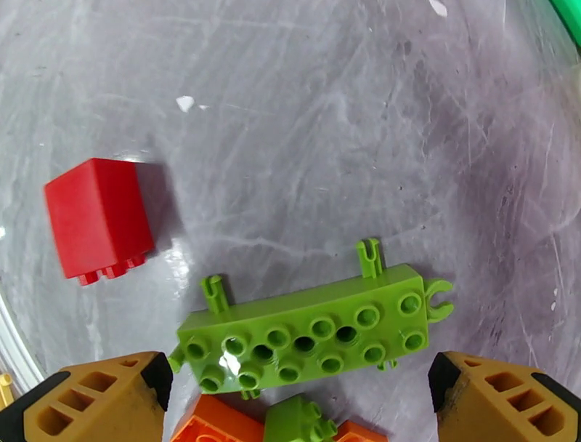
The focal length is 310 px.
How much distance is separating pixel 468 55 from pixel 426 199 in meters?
0.075

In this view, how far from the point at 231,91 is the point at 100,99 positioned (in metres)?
0.068

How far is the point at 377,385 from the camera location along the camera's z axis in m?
0.128

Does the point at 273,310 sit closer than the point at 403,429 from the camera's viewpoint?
Yes

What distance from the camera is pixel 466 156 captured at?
115 mm

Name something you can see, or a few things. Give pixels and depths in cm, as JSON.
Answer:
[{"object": "red lego", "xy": [98, 218], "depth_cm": 8.8}, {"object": "long light green lego", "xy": [313, 337], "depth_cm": 10.1}]

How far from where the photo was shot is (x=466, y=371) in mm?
69

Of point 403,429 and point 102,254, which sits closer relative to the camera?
point 102,254

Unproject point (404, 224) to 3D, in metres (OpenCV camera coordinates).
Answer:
(0.043, 0.001, 0.119)

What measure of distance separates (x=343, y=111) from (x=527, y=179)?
0.099 metres

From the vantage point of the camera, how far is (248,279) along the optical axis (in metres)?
0.122

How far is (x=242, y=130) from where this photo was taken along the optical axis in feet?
0.377

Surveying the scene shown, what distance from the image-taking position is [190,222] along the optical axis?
0.391 ft

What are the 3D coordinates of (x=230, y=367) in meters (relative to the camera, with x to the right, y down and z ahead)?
(-0.026, 0.056, 0.106)

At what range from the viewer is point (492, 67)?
11.0 centimetres

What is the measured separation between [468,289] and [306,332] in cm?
7.9

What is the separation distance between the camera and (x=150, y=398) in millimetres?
74
